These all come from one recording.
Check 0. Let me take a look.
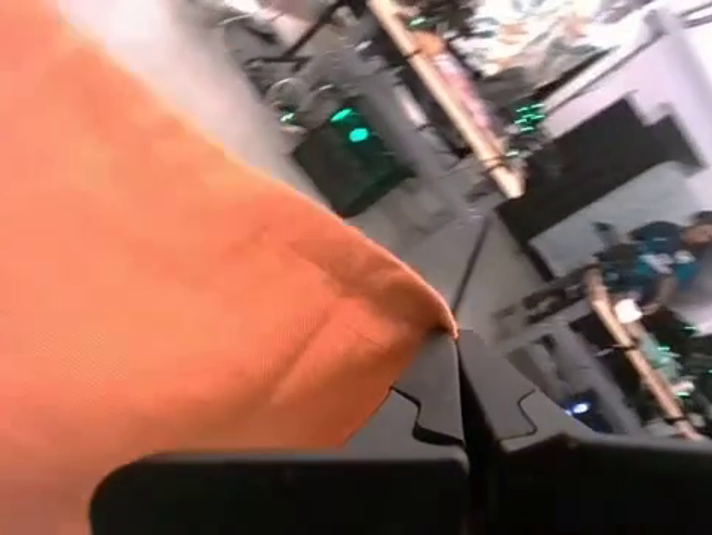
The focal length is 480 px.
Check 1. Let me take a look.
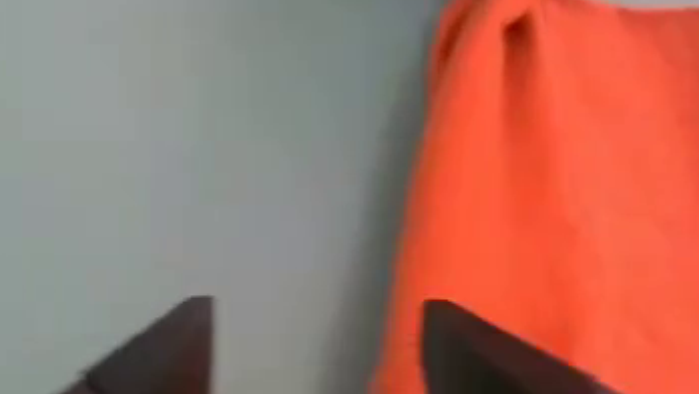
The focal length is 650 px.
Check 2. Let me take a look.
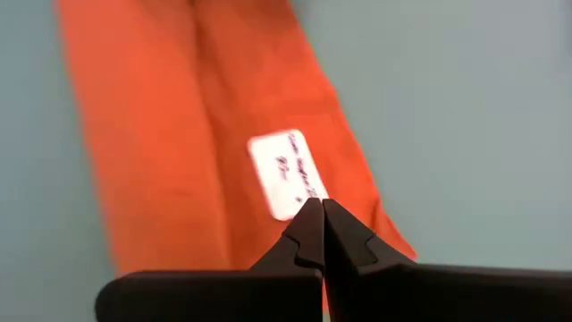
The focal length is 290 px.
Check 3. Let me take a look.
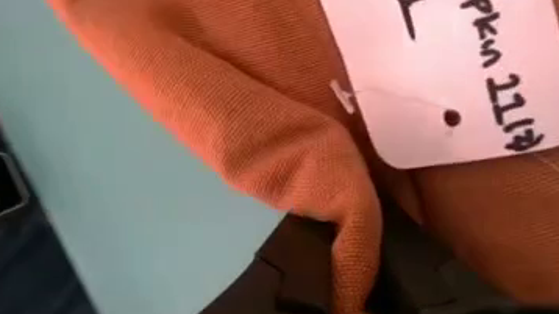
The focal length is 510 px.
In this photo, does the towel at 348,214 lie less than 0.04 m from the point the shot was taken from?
No
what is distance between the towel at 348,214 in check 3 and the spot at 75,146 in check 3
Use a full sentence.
In the real scene, the towel at 348,214 in check 3 and the spot at 75,146 in check 3 are separated by 0.19 m, point to point.
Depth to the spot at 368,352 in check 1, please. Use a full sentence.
The spot at 368,352 in check 1 appears at a camera distance of 0.19 m.
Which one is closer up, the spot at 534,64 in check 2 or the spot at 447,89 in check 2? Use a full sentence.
Out of the spot at 534,64 in check 2 and the spot at 447,89 in check 2, closest to the camera is the spot at 447,89 in check 2.
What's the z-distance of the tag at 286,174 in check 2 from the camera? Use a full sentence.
Along the camera's viewing axis, the tag at 286,174 in check 2 is 0.19 m out.
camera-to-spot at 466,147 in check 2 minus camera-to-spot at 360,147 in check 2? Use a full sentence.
The depth of the spot at 466,147 in check 2 minus the depth of the spot at 360,147 in check 2 comes out to 0.04 m.
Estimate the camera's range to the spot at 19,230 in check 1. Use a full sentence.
From where the picture was taken, the spot at 19,230 in check 1 is about 0.17 m away.
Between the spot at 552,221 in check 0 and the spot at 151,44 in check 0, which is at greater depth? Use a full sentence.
Of the two, the spot at 552,221 in check 0 and the spot at 151,44 in check 0, the farther is the spot at 552,221 in check 0.
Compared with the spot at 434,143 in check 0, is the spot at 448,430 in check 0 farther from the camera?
No
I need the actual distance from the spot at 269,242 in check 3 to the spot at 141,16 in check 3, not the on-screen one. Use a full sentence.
The distance of the spot at 269,242 in check 3 from the spot at 141,16 in check 3 is about 0.05 m.
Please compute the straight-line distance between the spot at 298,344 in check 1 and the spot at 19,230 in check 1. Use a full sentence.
In the real scene, the spot at 298,344 in check 1 and the spot at 19,230 in check 1 are separated by 0.09 m, point to point.
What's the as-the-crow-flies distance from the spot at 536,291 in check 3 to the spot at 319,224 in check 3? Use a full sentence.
From the spot at 536,291 in check 3 to the spot at 319,224 in check 3 it is 0.04 m.
